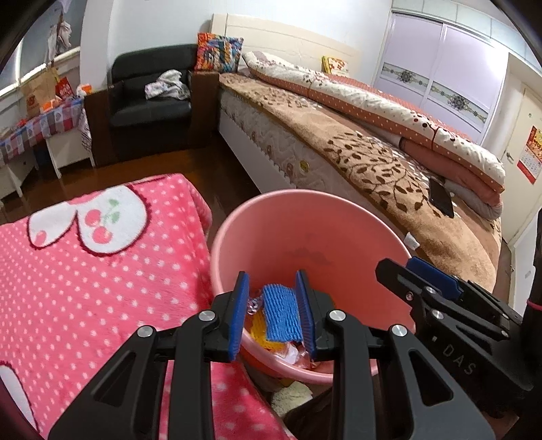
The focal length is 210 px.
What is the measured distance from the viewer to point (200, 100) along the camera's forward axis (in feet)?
3.60

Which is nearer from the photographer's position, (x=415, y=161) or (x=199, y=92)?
(x=415, y=161)

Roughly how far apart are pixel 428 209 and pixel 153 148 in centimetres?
145.1

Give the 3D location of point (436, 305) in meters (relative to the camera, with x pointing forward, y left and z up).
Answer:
(0.076, -0.085, -0.042)

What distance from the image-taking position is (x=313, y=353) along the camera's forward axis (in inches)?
2.55

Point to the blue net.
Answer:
(281, 318)

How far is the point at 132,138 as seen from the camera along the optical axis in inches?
40.85

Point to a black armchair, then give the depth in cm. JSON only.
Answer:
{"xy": [149, 102], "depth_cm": 101.6}

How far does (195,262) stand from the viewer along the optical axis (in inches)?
8.02

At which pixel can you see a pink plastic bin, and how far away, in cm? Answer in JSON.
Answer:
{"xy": [305, 200], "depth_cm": 26.6}

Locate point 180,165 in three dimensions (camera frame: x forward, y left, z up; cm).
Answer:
(117.9, 56.5, 36.2)

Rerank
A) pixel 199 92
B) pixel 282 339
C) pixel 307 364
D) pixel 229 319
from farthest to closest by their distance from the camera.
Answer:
pixel 199 92 → pixel 307 364 → pixel 282 339 → pixel 229 319

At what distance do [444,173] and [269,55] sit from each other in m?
1.51

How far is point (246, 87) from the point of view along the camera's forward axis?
950 mm

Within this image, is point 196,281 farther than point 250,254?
No

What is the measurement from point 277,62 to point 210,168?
960mm

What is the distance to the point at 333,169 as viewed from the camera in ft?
1.64

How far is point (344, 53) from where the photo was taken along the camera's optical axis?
1.73 m

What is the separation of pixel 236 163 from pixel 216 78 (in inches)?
23.24

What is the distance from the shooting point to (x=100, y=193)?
22.5 cm

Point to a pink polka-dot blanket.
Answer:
(85,271)
